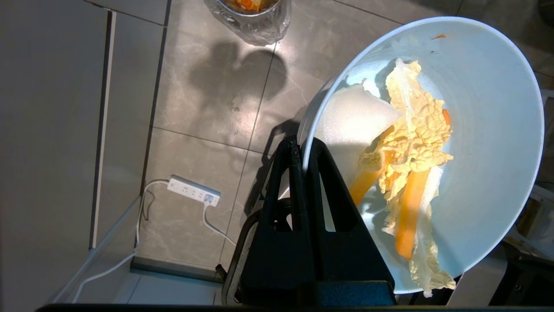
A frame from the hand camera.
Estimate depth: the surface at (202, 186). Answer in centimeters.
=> ~118.2 cm.
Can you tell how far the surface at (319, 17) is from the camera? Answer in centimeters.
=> ~99.4 cm.
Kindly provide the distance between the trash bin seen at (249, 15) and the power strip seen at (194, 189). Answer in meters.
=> ~0.720 m.
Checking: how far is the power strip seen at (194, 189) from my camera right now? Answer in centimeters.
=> ~116.1 cm.
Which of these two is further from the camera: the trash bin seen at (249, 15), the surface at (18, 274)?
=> The trash bin seen at (249, 15).
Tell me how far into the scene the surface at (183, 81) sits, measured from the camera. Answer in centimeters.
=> ~103.5 cm.
